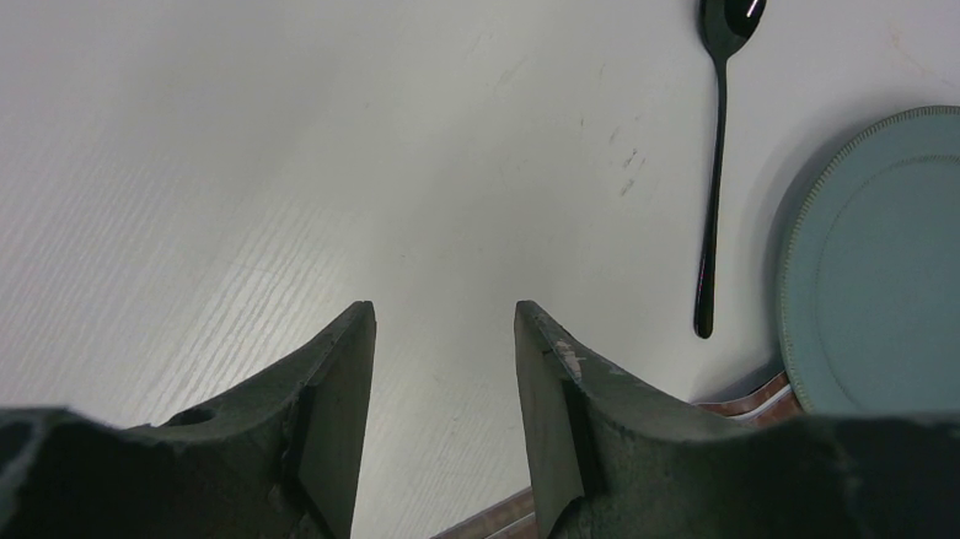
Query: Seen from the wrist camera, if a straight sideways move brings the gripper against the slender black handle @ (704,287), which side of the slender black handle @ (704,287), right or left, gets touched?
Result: left
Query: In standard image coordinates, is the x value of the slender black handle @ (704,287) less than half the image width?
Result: no
